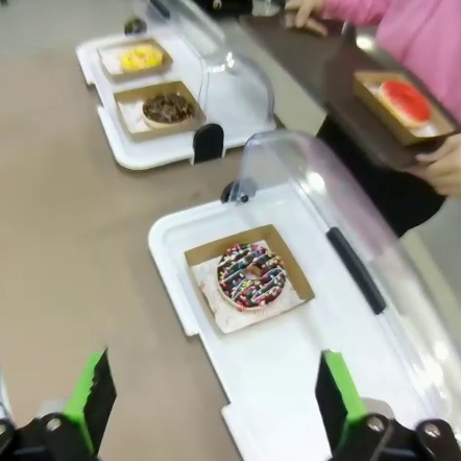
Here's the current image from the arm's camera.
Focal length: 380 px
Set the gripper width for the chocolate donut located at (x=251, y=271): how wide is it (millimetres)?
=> Around 92 mm
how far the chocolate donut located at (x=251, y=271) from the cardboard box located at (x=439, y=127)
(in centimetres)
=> Around 36.6 cm
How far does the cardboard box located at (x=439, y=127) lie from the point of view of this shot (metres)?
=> Around 0.475 m
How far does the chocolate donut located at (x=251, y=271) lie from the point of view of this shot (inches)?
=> Around 20.0 in
